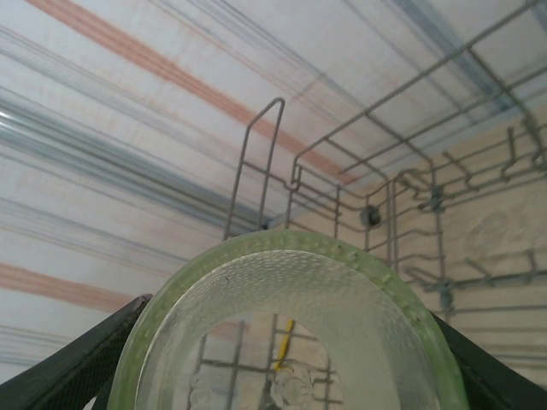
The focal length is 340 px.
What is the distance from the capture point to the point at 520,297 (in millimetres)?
318

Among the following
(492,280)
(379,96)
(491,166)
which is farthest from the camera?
(379,96)

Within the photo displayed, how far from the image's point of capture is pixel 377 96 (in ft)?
1.465

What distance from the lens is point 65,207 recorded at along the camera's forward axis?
620 millimetres

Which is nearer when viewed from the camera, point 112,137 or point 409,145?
point 409,145

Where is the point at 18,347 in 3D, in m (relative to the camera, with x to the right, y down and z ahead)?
(-0.399, 0.227, 0.526)

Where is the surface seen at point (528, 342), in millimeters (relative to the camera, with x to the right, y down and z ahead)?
(231, 125, 300)

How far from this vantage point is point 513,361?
0.304 m

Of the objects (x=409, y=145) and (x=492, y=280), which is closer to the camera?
(x=492, y=280)

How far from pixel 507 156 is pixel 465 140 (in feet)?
0.225

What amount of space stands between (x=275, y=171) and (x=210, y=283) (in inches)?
22.33

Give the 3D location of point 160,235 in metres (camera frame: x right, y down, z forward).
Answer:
(-0.233, 0.068, 0.703)

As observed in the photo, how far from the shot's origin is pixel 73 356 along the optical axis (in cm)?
6.7

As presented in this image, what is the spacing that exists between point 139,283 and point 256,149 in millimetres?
347

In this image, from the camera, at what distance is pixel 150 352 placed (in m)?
0.073

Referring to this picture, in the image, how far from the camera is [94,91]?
1.734 ft

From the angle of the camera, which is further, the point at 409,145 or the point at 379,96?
the point at 409,145

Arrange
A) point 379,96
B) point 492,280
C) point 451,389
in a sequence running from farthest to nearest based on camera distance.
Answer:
1. point 379,96
2. point 492,280
3. point 451,389

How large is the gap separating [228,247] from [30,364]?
0.632 metres

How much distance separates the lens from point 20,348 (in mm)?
527

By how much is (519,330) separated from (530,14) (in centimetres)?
30.5

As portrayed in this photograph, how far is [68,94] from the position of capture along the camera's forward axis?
541 mm

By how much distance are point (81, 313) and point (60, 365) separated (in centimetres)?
61.9
